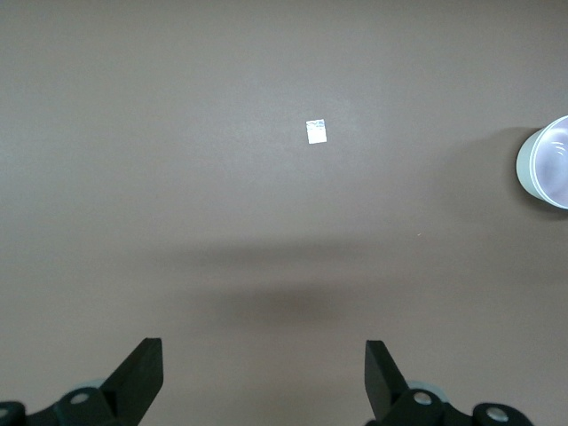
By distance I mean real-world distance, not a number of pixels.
Find the distance between the spot at (x=20, y=354) and the spot at (x=82, y=43). Reply in plain English.
About 0.447 m apart.

How far is the spot at (x=20, y=354) from where the picture was taken? Reply in plain English.
0.496 m, roughly.

how far is it the spot at (x=374, y=201) to the spot at (x=438, y=380)
Reply in plain English.
I'd say 0.282 m.

